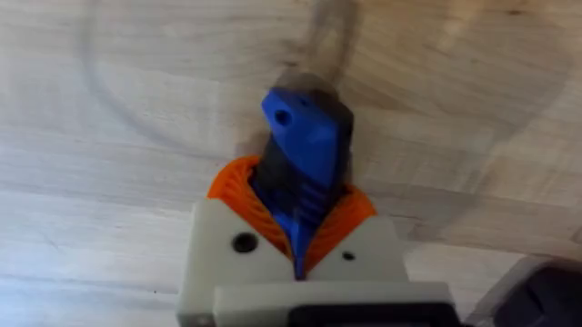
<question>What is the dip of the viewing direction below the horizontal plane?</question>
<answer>approx. 57°</answer>
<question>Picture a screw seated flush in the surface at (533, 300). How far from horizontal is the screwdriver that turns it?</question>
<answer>approx. 10°</answer>
